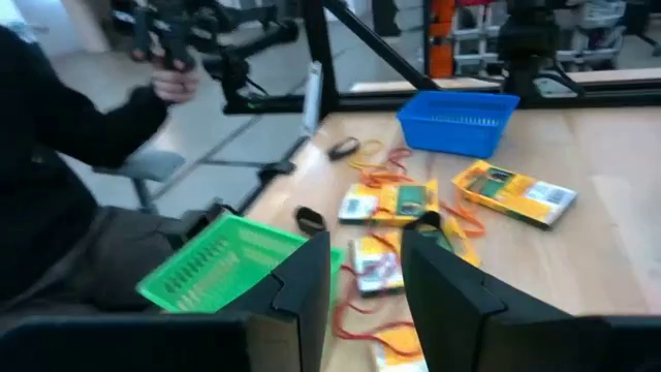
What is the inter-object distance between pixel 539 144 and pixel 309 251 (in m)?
0.505

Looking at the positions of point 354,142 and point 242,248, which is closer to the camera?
point 242,248

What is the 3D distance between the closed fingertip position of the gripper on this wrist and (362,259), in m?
0.231

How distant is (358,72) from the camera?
3.328 metres

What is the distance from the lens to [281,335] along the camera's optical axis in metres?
0.047

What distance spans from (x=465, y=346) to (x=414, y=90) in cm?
68.1

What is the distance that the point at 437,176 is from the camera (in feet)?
1.499

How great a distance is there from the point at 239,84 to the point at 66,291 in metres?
0.519

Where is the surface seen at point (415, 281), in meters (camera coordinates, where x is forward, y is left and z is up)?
(0.089, -0.022, -0.025)

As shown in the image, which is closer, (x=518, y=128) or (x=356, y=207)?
(x=356, y=207)

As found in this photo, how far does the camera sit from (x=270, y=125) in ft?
9.044

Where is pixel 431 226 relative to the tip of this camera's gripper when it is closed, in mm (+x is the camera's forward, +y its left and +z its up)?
(253, -97, -24)

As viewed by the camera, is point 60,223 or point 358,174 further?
point 60,223

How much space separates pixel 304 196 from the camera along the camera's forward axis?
0.470 metres

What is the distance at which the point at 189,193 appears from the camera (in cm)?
199.2

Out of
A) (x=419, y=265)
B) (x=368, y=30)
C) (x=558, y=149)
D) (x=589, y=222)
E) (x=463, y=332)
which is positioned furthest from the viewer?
(x=368, y=30)

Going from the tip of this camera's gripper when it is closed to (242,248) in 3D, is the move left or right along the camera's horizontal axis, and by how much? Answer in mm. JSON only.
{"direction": "left", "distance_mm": 106}

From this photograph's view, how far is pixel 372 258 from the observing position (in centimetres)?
33.2

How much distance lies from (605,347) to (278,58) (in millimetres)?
4020

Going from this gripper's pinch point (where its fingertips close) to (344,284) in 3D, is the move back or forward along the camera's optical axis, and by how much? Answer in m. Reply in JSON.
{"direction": "forward", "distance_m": 0.216}

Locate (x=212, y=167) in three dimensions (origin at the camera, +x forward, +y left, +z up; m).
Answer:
(2.247, 0.810, 0.133)

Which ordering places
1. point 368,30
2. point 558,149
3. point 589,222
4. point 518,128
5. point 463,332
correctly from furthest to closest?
point 368,30 → point 518,128 → point 558,149 → point 589,222 → point 463,332

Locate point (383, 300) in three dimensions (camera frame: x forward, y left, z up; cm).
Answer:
(30.4, -4.7, -10.3)

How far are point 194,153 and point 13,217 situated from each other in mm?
2024

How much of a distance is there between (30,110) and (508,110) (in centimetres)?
75.7

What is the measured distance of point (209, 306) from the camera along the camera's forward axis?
329 millimetres

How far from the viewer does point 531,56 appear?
543 millimetres
